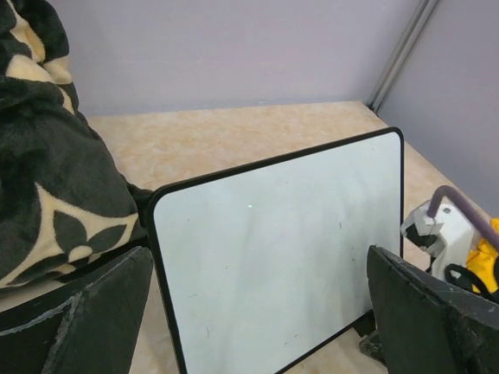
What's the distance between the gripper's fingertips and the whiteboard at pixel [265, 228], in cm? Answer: About 17.2 cm.
